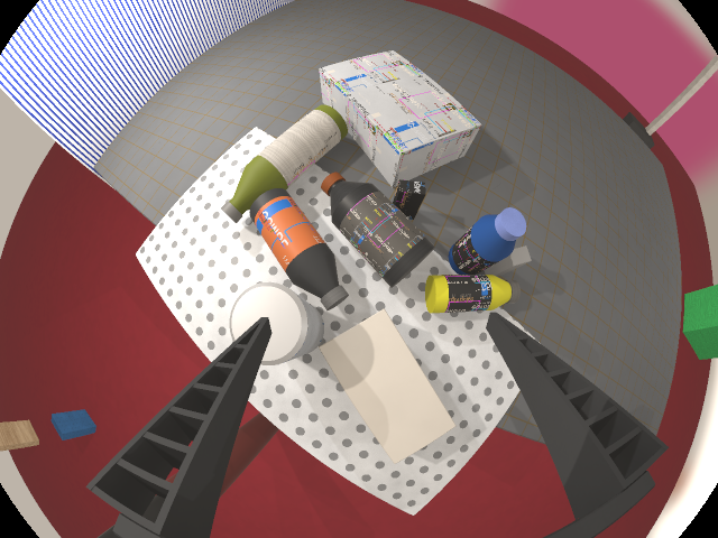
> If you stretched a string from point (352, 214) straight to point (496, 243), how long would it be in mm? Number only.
152
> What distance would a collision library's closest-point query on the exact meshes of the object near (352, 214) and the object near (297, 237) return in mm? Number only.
21
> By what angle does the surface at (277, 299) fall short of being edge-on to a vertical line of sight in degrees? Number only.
90
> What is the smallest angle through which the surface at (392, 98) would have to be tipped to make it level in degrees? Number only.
0
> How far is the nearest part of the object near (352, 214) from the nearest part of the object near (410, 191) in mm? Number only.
5
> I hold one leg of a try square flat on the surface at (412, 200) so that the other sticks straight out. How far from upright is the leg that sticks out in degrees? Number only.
90
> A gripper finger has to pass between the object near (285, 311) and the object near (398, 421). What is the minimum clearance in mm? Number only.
6
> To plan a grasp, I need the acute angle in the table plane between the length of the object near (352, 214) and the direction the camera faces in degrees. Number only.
45
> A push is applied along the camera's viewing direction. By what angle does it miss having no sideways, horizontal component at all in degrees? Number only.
15
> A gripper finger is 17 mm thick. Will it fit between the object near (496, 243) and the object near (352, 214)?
yep
